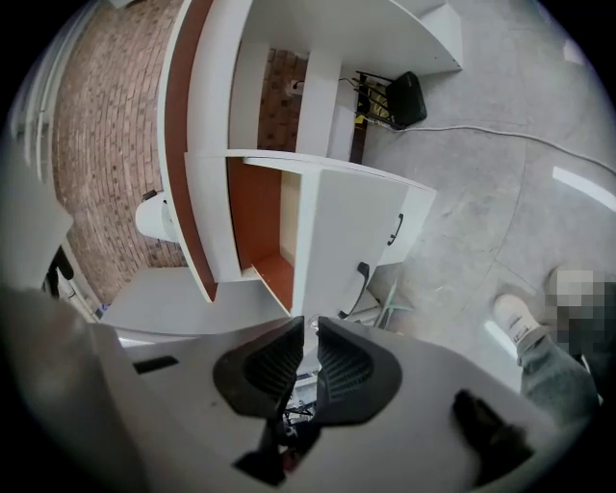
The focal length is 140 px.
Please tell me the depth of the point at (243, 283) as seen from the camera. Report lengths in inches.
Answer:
28.9 in
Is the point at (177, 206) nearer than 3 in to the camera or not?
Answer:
no
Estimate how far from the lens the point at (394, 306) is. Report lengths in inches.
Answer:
21.8 in
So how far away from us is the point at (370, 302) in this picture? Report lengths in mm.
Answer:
698 mm
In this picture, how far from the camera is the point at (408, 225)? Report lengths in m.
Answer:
0.451 m
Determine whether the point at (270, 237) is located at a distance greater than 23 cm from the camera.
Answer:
yes
